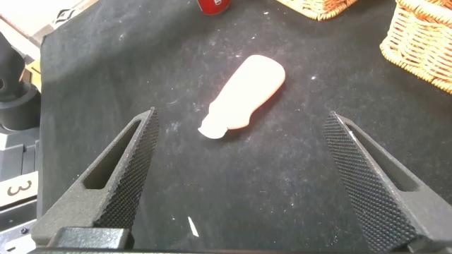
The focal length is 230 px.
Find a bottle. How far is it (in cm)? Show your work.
Pixel: (246, 92)
Endpoints: (208, 137), (273, 60)
Size in pixels = sqrt((273 - 208)^2 + (137 - 60)^2) = 101 px
Actual size: about 11.8 cm
Distance from the camera = focal length * actual size / size in pixels = 230 * 11.8 / 101 = 26.9 cm
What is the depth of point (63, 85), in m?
0.467
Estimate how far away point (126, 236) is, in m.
0.067
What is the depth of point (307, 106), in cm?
25.3
